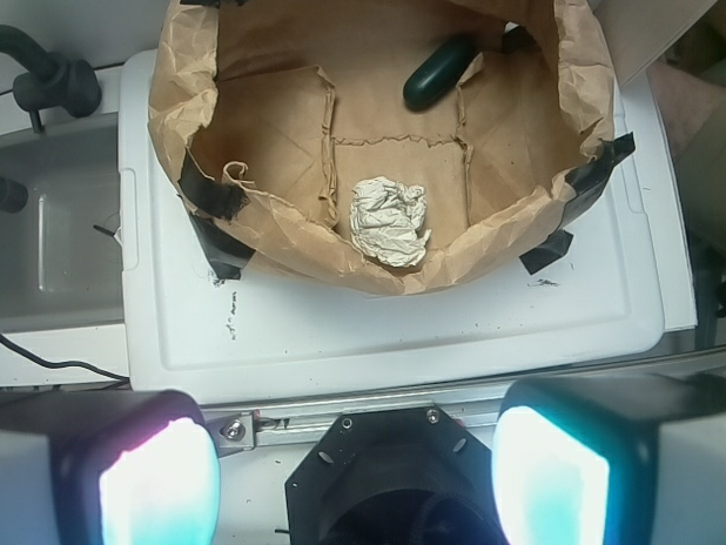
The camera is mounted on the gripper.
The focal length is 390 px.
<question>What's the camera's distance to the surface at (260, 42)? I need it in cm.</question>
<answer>28.8cm</answer>
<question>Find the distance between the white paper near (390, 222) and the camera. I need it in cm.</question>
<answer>25.9cm</answer>
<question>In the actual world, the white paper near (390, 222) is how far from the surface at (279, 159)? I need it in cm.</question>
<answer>10.9cm</answer>
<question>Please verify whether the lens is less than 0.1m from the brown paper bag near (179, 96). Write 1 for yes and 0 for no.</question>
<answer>0</answer>
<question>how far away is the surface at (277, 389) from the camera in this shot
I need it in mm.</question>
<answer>282mm</answer>
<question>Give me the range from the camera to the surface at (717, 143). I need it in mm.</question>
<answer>392mm</answer>
